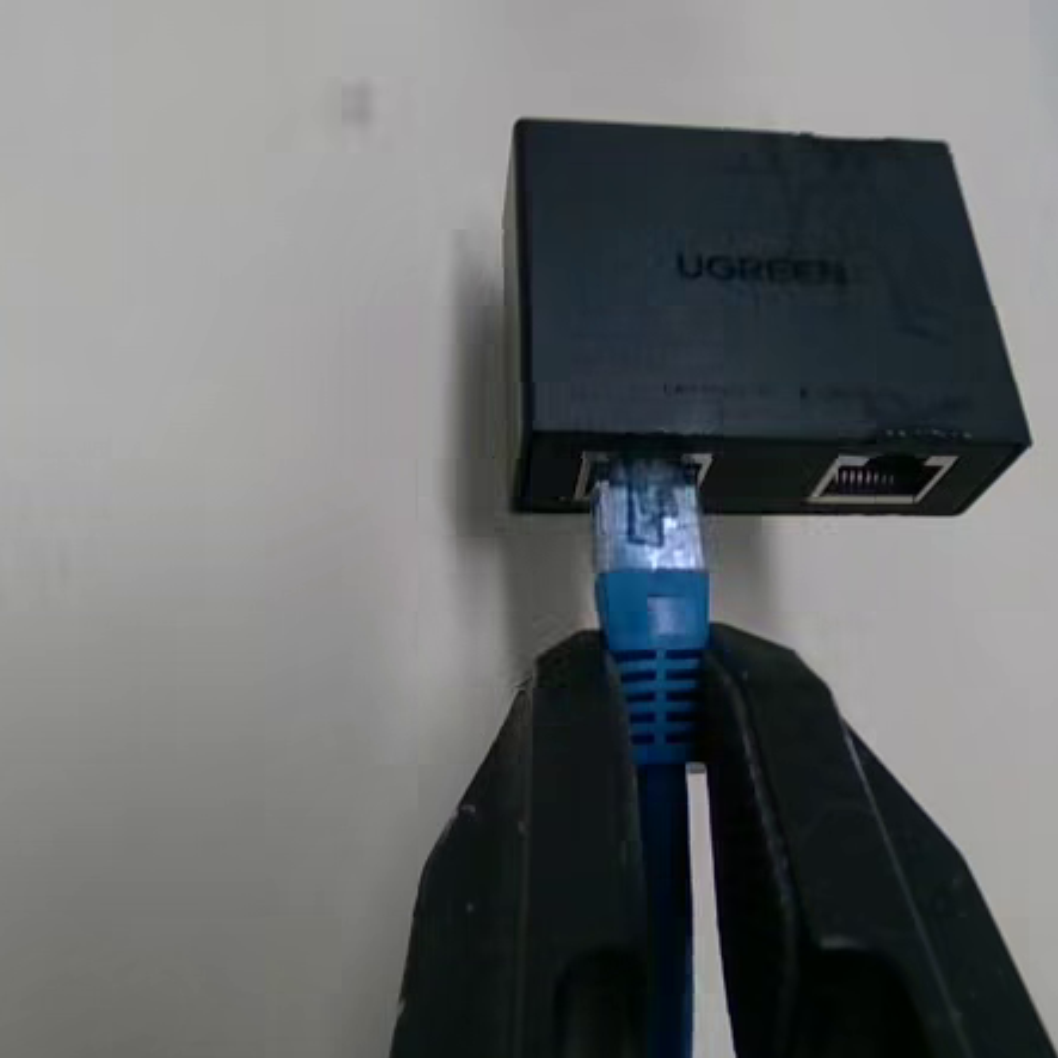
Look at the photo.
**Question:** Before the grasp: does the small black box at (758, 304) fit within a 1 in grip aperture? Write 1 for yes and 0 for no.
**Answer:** 0

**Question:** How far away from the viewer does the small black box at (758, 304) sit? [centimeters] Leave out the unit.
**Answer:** 10.2

